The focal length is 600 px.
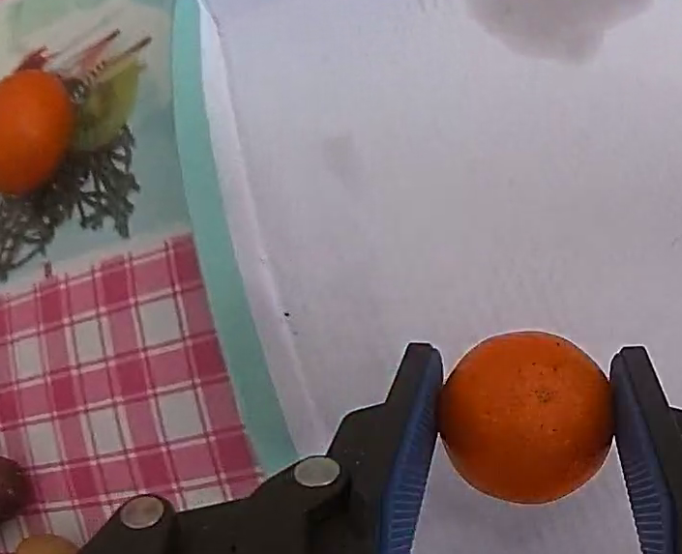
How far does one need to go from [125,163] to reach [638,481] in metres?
0.167

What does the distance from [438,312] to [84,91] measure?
145mm

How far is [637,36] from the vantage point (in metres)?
0.157

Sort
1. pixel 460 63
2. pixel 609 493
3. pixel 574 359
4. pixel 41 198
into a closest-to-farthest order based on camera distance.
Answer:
pixel 574 359
pixel 609 493
pixel 460 63
pixel 41 198

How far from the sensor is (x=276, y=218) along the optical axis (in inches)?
6.45

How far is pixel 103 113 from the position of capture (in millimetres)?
188

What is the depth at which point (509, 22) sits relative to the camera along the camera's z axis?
0.165m

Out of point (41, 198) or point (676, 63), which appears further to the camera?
point (41, 198)

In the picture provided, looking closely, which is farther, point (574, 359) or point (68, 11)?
point (68, 11)

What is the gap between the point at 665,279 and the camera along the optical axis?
0.463 feet

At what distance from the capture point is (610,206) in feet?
0.485

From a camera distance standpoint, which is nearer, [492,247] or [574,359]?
[574,359]

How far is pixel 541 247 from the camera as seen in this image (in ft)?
0.489

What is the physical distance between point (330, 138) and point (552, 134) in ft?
0.208

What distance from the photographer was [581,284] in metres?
0.145

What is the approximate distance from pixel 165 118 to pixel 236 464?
106 mm

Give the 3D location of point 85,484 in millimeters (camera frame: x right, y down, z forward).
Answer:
(-81, 63, 162)

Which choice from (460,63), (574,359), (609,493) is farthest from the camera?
(460,63)

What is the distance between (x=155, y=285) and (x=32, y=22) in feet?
0.418

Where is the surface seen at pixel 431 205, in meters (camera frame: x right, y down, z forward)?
(0.024, -0.019, 0.157)

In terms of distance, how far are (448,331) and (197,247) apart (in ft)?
0.214

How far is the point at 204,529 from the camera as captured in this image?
8.0 cm

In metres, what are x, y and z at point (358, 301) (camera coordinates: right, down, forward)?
(0.004, 0.006, 0.155)
